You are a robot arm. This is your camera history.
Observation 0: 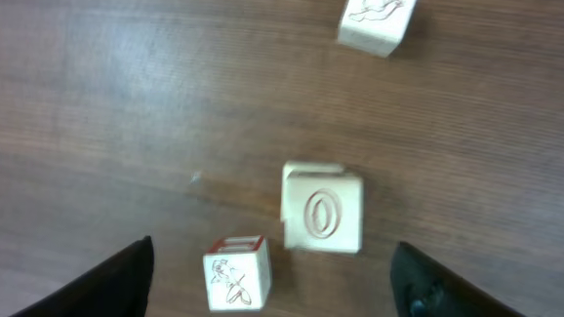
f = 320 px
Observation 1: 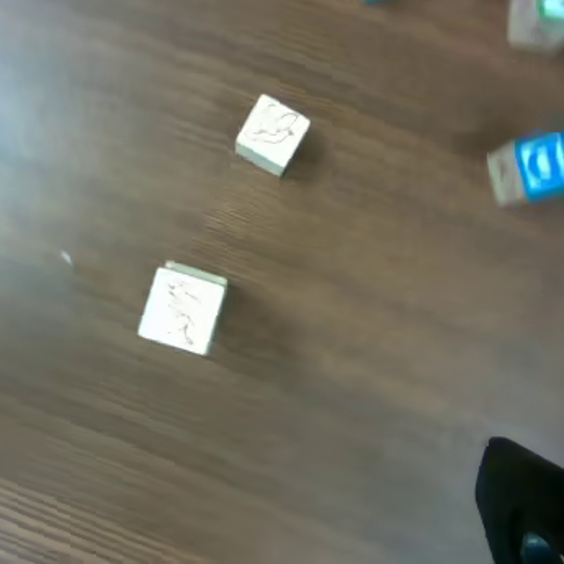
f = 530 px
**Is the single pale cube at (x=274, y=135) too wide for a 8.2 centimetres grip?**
No.

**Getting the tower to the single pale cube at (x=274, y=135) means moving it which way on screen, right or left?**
right

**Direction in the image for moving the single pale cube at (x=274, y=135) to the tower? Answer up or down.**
down

